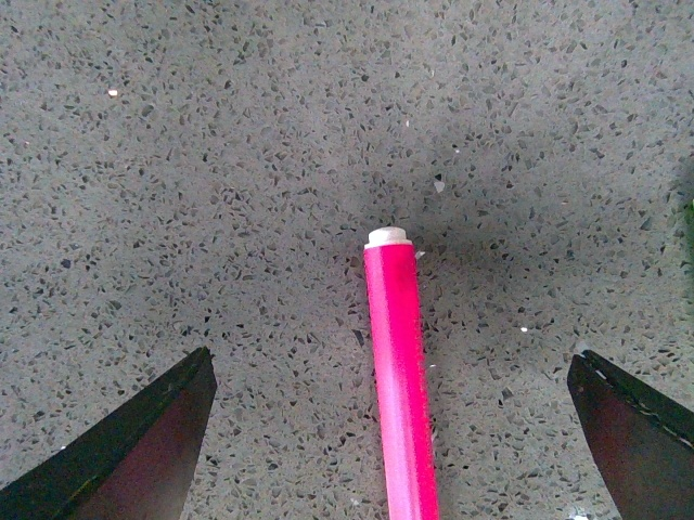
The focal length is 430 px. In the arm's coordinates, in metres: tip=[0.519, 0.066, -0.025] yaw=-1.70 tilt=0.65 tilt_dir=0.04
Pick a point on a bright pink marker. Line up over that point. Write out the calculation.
Bright pink marker: at (399, 379)
Where the gripper would land: (385, 351)
Error right in the image ≈ 0.004 m
Error up in the image ≈ -0.009 m
Image right, in the arm's axes = (cos(yaw), sin(yaw)) = (cos(-1.70), sin(-1.70)) = (-0.129, -0.992)
Image up, in the arm's axes = (-sin(yaw), cos(yaw)) = (0.992, -0.129)
Move = error right × image right + error up × image up = 0.004 × (-0.129, -0.992) + (-0.009) × (0.992, -0.129) = (-0.009, -0.003) m
New position = tip + move = (0.519, 0.066) + (-0.009, -0.003) = (0.510, 0.063) m
Length of the move = √((-0.009)² + (-0.003)²) = 0.009 m
Lined up before the move (within 0.02 m)? 0.009 < 0.02, so yes
